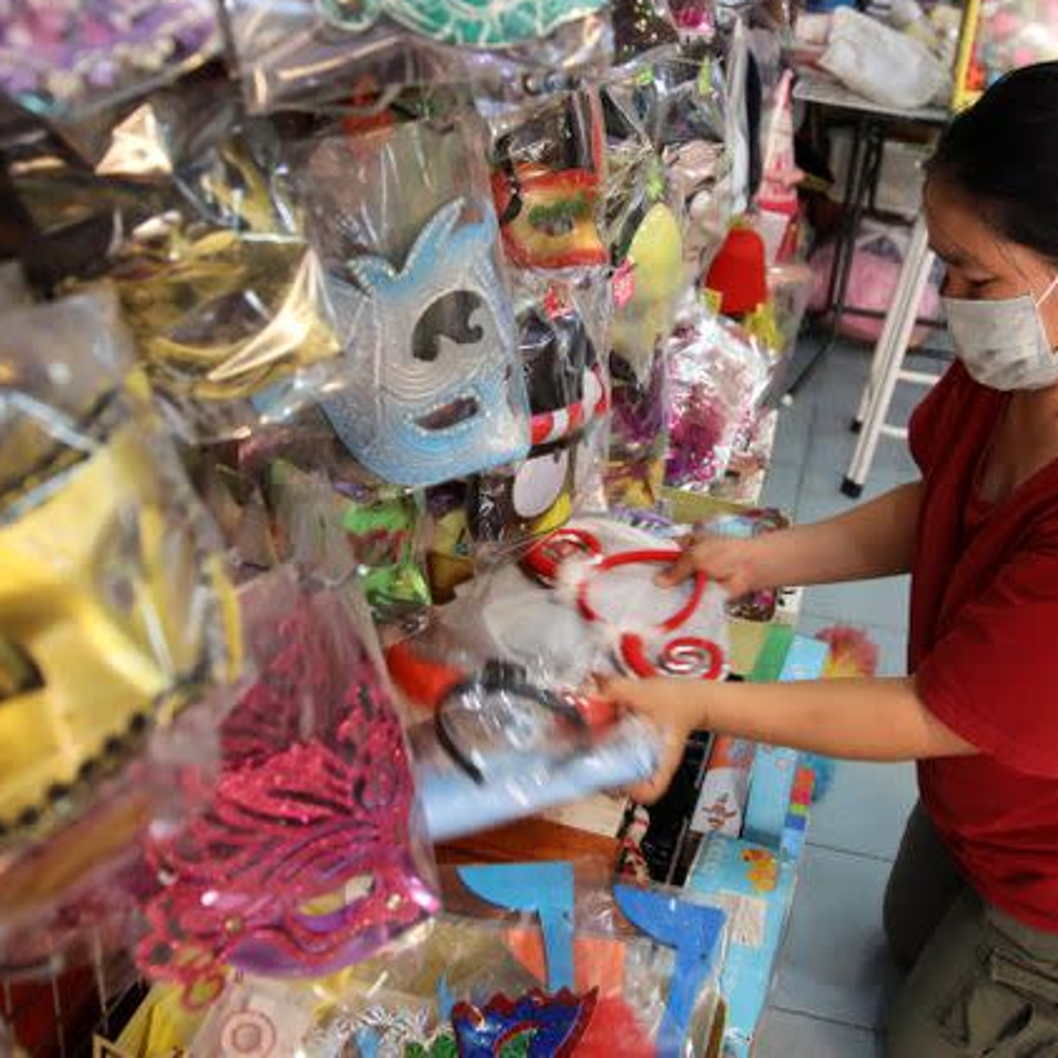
For this photo, is the masquerade mask at 297,818 or the white face mask at 1009,339 closer to the camera?
1. the white face mask 2. the masquerade mask
2.
For this photo, is point 1034,307 or the plastic-wrapped mask at 429,359 closer to the camera?
1. the plastic-wrapped mask at 429,359 2. point 1034,307
1.
For this photo, is point 226,856 or point 703,382 closer to the camera?
1. point 703,382 2. point 226,856
2.
Depth reading at point 56,718?
1. 193.9 cm 2. 77.8 cm 3. 122.8 cm 4. 49.3 cm
4.
How far apart are point 703,382 and the plastic-wrapped mask at 429,359 in real space, point to point?
1. 169.8 cm 2. 84.9 cm
2.
